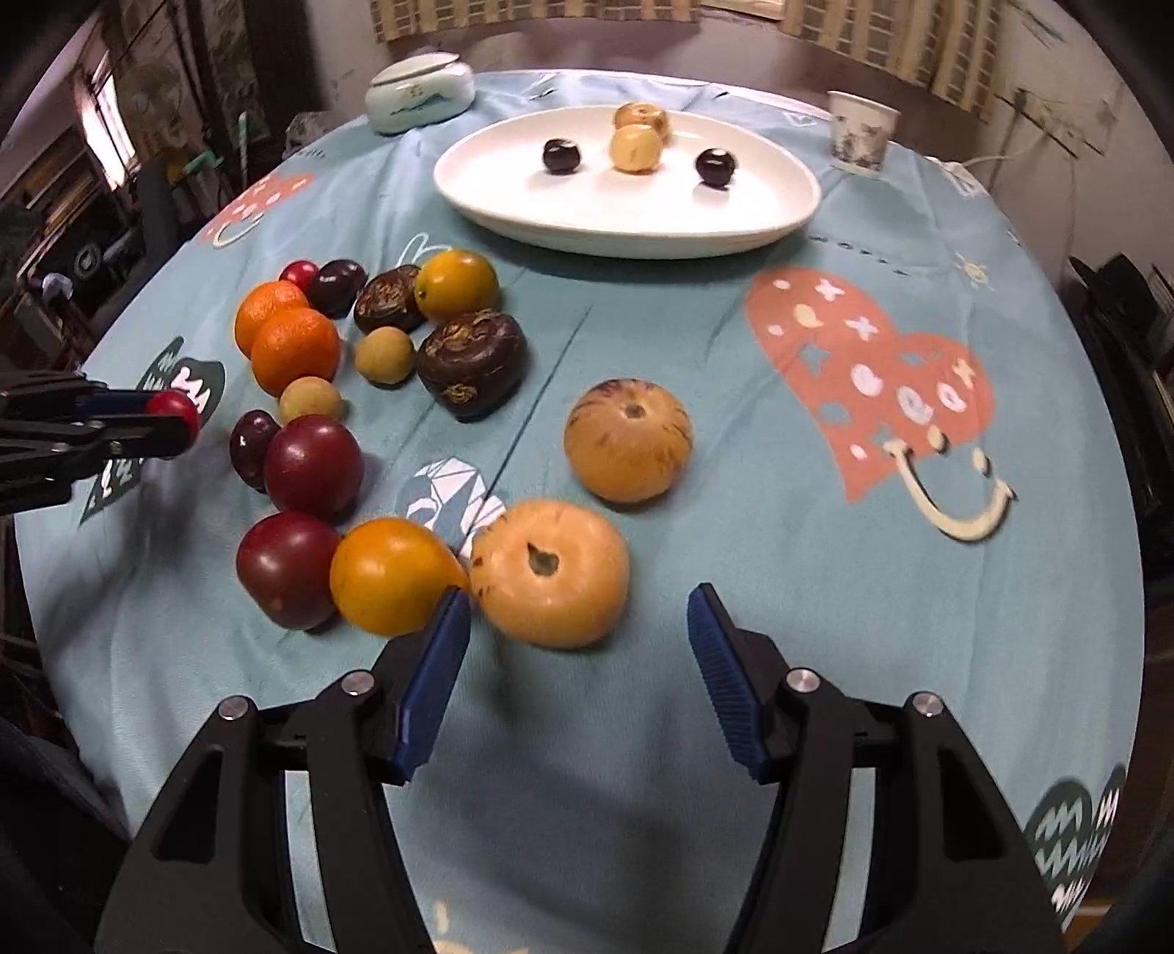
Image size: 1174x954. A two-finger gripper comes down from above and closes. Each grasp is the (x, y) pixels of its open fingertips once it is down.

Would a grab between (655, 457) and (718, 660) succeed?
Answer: No

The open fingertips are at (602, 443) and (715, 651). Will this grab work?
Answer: No

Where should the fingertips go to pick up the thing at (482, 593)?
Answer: [[553, 496], [553, 680]]

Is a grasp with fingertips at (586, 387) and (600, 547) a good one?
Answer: No

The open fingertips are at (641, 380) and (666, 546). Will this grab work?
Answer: Yes

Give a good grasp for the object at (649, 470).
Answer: [[534, 448], [713, 465]]

